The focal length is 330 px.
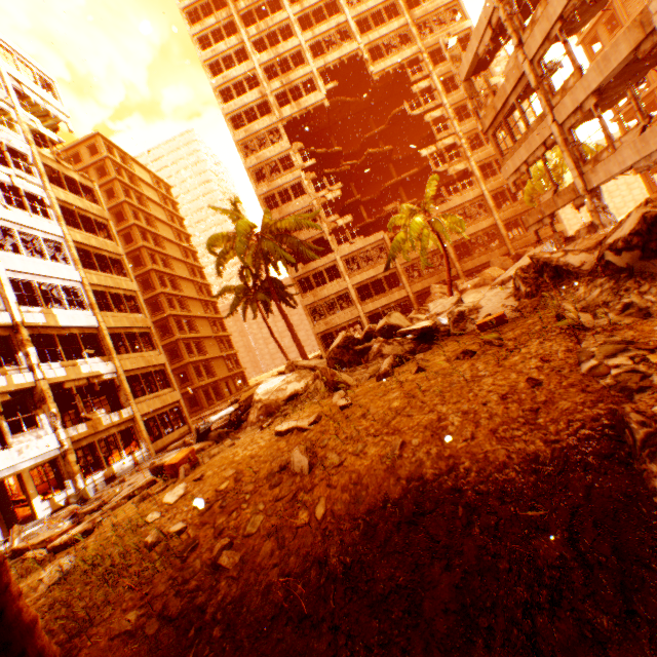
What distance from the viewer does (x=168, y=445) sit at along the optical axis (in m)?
22.0

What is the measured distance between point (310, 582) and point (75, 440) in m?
17.5

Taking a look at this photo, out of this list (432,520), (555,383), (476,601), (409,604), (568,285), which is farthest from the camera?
(568,285)

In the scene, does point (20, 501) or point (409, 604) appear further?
point (20, 501)

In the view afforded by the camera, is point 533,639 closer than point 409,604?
Yes

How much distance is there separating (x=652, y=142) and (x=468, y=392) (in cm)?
1229

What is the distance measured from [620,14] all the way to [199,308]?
55.9 metres

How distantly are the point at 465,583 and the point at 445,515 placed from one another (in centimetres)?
59

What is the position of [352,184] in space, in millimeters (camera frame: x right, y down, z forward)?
(2878, -17206, 39188)

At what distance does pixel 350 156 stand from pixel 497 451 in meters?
42.0

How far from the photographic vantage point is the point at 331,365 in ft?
31.7

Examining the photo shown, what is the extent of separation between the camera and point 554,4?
464 inches

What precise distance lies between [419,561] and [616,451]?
2172mm

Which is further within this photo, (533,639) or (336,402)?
(336,402)

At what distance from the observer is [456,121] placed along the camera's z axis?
31000 millimetres

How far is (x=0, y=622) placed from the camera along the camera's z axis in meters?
3.25

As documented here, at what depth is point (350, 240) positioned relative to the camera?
106 ft

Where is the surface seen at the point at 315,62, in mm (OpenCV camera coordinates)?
(-1270, -26355, 32500)

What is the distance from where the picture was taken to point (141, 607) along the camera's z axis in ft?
13.4

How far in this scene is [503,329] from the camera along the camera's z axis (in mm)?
6152

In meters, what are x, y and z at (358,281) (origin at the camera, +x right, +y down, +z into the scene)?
(2.95, -4.55, 32.00)

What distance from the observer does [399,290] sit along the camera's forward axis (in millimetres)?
31750

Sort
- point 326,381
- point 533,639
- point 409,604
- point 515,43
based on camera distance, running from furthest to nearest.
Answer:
point 515,43
point 326,381
point 409,604
point 533,639
